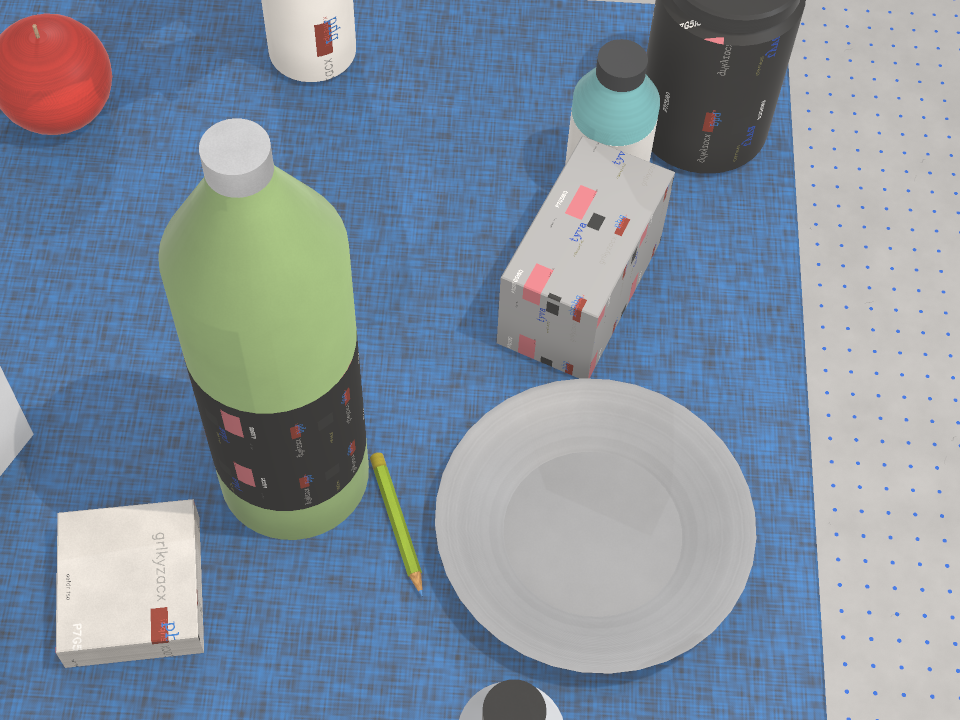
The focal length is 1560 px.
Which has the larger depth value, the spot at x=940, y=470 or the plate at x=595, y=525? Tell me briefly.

The spot at x=940, y=470, I'd say.

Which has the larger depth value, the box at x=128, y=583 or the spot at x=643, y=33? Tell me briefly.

The spot at x=643, y=33, I'd say.

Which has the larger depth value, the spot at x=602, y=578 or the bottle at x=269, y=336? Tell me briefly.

The spot at x=602, y=578, I'd say.

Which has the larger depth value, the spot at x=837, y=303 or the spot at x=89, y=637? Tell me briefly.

The spot at x=837, y=303, I'd say.

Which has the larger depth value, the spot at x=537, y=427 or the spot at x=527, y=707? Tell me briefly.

The spot at x=537, y=427, I'd say.

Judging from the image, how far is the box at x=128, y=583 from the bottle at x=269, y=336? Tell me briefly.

It comes to 22.5 cm.

